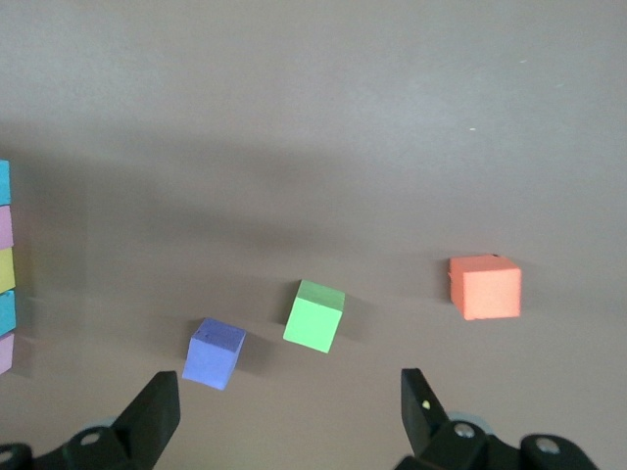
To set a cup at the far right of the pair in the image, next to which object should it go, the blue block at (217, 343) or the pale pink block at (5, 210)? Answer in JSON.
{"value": "the blue block"}
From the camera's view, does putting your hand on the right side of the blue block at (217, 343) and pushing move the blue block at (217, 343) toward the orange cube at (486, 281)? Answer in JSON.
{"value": "no"}
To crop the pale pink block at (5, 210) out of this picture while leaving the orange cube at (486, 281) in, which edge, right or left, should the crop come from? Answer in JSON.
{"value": "left"}
